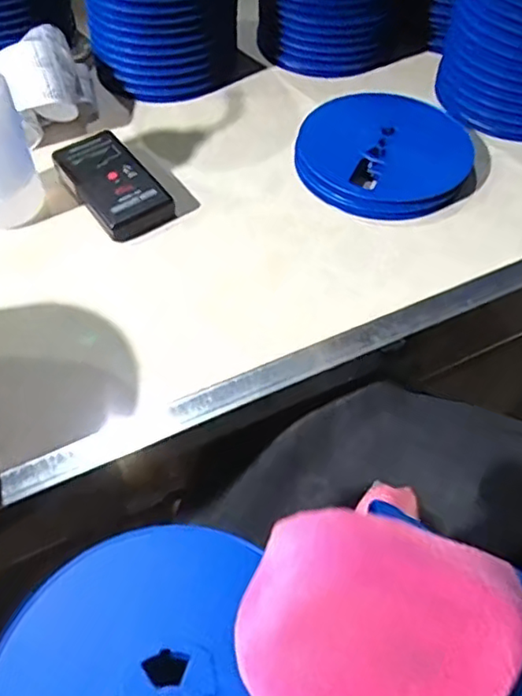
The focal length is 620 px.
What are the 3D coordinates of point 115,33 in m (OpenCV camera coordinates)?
(-0.162, -0.349, 0.653)

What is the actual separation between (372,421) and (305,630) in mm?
267

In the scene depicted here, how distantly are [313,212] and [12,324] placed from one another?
0.294 m

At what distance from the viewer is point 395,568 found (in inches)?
10.69

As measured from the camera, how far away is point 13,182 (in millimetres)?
552

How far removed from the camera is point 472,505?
0.475 metres

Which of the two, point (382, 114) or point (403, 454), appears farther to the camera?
point (382, 114)

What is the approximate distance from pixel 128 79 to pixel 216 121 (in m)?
0.128

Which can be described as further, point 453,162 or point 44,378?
point 453,162

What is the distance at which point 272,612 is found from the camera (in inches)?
10.93

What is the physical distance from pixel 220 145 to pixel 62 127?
189mm

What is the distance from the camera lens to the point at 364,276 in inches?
21.90

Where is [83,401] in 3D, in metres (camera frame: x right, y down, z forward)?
(-0.137, 0.040, 0.489)

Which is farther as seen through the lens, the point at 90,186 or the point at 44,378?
the point at 90,186

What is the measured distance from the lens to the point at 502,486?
0.470 m

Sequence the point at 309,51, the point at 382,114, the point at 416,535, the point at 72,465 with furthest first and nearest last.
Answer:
the point at 309,51
the point at 382,114
the point at 72,465
the point at 416,535

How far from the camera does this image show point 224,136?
656 millimetres

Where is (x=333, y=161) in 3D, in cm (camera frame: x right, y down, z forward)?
(7.2, -18.4, 60.1)

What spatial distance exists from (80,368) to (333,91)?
1.467 feet

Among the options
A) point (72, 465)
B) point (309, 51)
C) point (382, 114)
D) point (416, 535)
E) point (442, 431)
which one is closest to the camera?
point (416, 535)

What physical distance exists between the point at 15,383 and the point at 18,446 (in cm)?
5.0

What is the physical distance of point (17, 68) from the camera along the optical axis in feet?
1.995

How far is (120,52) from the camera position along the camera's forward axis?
0.669 metres
